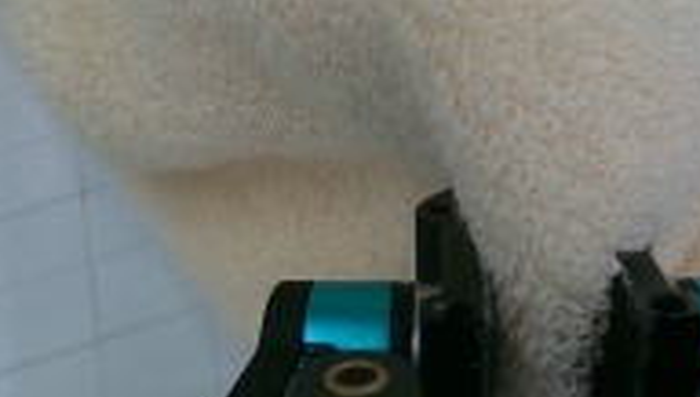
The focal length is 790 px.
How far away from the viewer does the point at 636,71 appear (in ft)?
0.290

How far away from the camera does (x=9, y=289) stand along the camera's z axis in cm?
18.5

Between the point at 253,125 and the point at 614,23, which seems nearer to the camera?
the point at 614,23

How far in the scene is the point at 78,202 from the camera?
0.194 meters

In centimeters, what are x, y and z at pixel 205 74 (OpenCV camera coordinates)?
(-2.0, -1.8, 11.8)

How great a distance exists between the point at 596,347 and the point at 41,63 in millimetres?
95

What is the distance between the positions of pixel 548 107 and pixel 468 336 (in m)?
0.029

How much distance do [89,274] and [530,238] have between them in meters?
0.123

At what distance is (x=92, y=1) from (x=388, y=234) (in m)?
0.057

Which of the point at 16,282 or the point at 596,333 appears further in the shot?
the point at 16,282

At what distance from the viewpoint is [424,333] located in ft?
0.253

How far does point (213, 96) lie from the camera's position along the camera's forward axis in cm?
11.9

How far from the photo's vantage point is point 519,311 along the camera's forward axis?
0.296 ft

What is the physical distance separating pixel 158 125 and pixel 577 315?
6.9 cm

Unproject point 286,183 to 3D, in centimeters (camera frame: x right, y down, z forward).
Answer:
(-1.0, -0.2, 13.1)

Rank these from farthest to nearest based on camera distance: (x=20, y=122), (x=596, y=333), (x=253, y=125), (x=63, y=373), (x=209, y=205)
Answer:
(x=20, y=122)
(x=63, y=373)
(x=209, y=205)
(x=253, y=125)
(x=596, y=333)

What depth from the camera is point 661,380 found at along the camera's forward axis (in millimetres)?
74

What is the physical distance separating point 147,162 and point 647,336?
83 millimetres

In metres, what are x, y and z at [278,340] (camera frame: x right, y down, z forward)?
(-0.007, 0.015, 0.085)

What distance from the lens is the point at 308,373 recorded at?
2.83 inches

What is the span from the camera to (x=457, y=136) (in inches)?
3.64

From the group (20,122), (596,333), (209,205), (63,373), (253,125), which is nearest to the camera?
(596,333)
